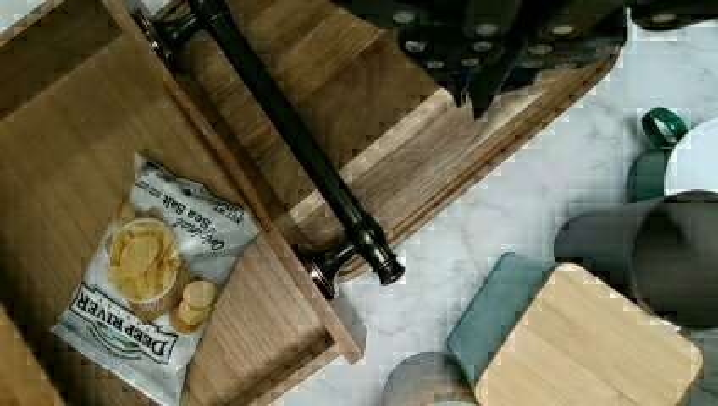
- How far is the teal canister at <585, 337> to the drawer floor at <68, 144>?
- about 462 millimetres
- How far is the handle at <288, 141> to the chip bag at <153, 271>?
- about 154 millimetres
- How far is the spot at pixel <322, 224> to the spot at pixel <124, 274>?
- about 174 millimetres
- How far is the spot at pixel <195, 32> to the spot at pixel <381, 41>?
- about 168 millimetres
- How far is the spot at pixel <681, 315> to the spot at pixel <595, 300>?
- about 70 millimetres
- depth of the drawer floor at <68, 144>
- about 483 millimetres
